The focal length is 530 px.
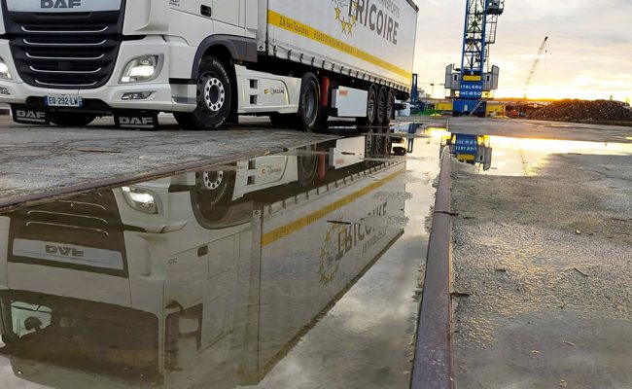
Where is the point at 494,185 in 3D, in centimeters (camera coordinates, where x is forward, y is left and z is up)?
(562, -190, 10)

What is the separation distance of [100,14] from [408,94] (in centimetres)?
1733

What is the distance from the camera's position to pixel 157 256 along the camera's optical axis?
2693 millimetres

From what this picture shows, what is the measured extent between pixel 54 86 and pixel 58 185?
5080mm

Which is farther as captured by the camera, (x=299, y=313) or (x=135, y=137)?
(x=135, y=137)

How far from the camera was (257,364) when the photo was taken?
5.62 ft

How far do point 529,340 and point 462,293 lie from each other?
0.46 meters

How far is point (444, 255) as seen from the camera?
2.88 metres

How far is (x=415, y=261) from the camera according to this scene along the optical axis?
284 cm

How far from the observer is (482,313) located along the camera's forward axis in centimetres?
220

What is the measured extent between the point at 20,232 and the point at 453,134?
13836 millimetres

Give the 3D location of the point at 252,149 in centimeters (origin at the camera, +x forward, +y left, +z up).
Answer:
(755, 91, 65)

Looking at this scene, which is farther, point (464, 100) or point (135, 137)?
point (464, 100)

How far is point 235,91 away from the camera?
9.81 metres

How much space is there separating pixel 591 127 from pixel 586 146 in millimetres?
15434

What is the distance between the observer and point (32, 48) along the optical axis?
844 centimetres

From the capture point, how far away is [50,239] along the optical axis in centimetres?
288

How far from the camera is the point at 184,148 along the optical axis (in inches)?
276

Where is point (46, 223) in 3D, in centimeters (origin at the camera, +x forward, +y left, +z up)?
(317, 162, -17)

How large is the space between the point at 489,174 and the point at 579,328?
4.64 meters

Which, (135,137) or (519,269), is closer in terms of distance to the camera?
(519,269)

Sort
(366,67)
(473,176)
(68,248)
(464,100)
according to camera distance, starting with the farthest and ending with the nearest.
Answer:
(464,100)
(366,67)
(473,176)
(68,248)

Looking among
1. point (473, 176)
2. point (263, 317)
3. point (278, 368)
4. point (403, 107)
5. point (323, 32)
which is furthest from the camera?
point (403, 107)
